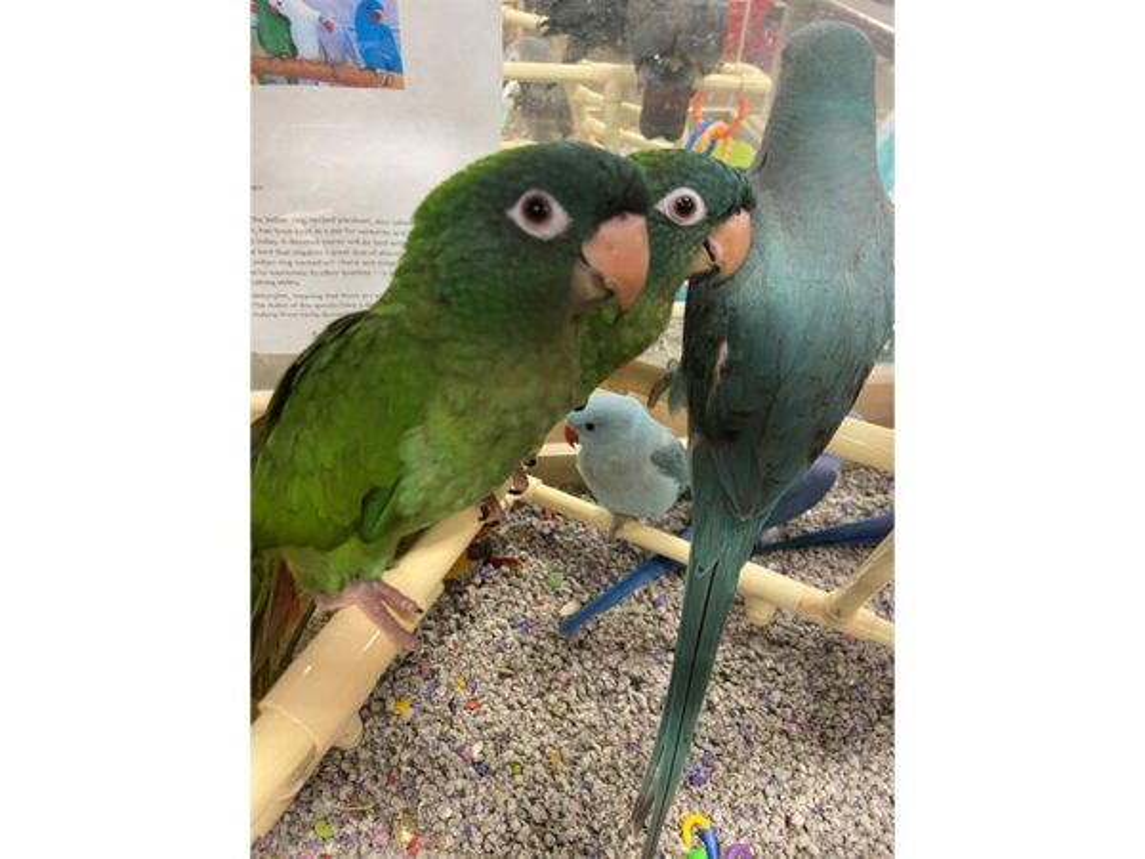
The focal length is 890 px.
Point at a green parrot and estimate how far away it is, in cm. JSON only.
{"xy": [434, 378], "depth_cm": 30.2}
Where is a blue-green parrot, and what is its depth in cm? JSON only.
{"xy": [775, 348], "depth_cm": 32.5}
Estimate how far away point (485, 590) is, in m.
0.416
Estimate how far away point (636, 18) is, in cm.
33.4
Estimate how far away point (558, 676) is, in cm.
40.4
